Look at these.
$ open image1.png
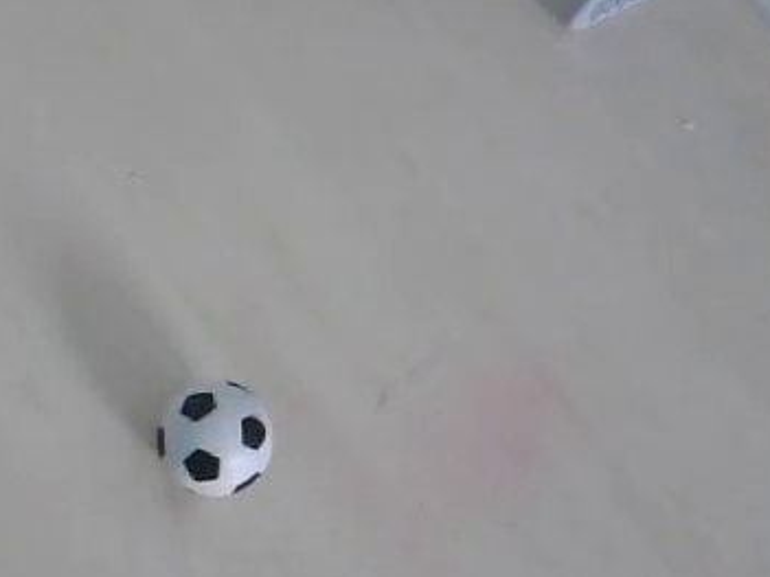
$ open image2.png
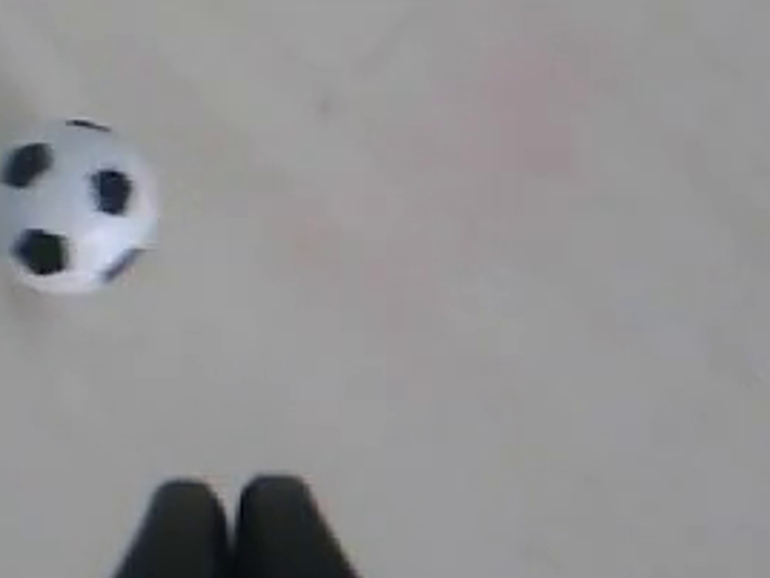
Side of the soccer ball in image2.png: left.
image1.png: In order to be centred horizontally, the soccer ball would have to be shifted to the right.
